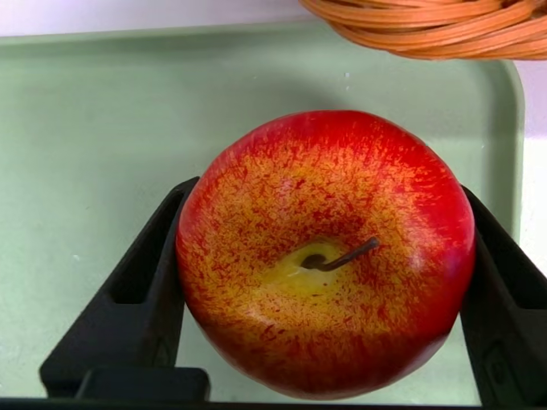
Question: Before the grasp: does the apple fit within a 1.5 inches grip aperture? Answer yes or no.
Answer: no

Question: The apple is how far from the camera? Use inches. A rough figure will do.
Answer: 3 inches from the camera.

